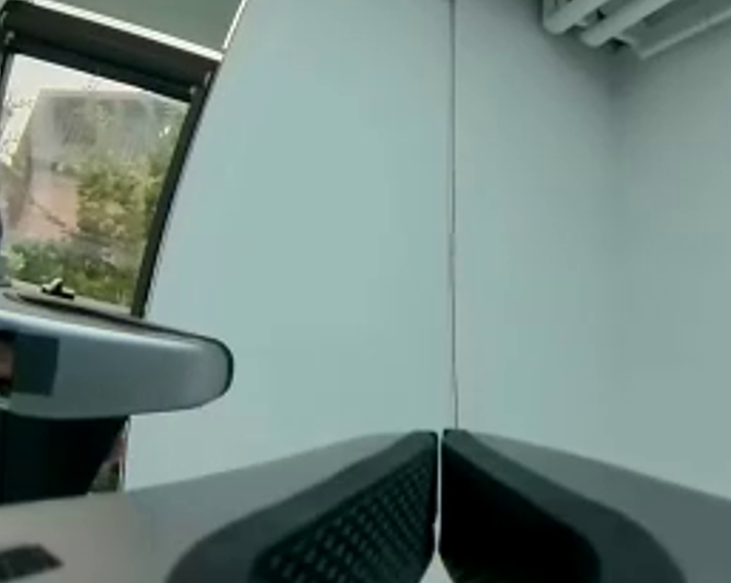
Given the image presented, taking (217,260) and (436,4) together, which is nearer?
(217,260)

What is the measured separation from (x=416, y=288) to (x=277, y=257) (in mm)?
400

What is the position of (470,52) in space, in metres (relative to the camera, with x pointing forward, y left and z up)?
(1.361, -0.360, 0.860)

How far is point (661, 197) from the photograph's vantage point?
140.8 cm

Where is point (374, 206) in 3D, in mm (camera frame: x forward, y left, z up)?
(1195, -21, 239)

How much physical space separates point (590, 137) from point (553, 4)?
2.002 ft

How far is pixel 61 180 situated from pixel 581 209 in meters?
1.883

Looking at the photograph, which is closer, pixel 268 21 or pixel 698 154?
pixel 268 21

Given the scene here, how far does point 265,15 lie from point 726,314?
1730 mm

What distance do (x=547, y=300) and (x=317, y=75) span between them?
3.480 ft

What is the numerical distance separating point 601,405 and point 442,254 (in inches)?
35.67

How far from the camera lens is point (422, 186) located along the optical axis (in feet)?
4.124

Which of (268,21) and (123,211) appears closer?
(268,21)

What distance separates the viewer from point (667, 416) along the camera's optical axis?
1.265 metres

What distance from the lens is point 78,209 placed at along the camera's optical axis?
4.317 ft

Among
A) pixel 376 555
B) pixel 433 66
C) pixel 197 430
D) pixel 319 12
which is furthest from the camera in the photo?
pixel 433 66

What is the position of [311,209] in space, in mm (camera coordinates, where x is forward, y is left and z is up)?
(1127, 146, 214)

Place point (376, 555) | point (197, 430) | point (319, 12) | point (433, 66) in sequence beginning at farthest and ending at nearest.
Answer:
1. point (433, 66)
2. point (319, 12)
3. point (197, 430)
4. point (376, 555)

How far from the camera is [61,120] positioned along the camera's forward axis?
4.197ft

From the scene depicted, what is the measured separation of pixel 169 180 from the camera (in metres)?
1.223

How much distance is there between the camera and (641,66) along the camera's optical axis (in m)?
1.543

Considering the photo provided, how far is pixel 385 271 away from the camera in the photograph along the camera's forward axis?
1.196m

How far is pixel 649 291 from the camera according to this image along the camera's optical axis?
1417 mm
